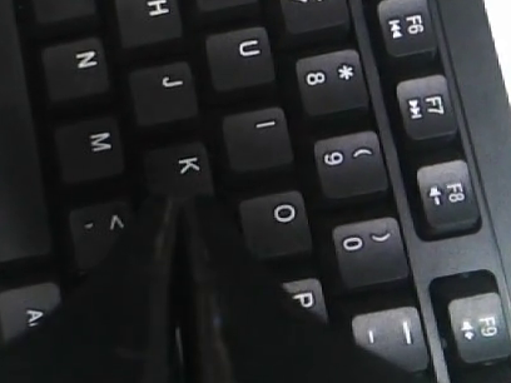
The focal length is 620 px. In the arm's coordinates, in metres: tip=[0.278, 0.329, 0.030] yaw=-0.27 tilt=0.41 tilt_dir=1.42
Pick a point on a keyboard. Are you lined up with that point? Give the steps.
Keyboard: pixel (124, 13)
Where the gripper would land: (181, 256)
Error right in the picture ≈ -0.014 m
Error up in the picture ≈ 0.055 m
Picture right, in the arm's axes = (cos(yaw), sin(yaw)) = (cos(-0.27), sin(-0.27)) = (0.964, -0.267)
Picture up, in the arm's axes = (-sin(yaw), cos(yaw)) = (0.267, 0.964)
Move = error right × picture right + error up × picture up = -0.014 × (0.964, -0.267) + 0.055 × (0.267, 0.964) = (0.001, 0.057) m
Target = tip + move = (0.278, 0.329) + (0.001, 0.057) = (0.279, 0.386) m
Distance to move = √(0.001² + 0.057²) = 0.057 m
Lined up (within 0.02 m)? 0.057 ≥ 0.02, so no
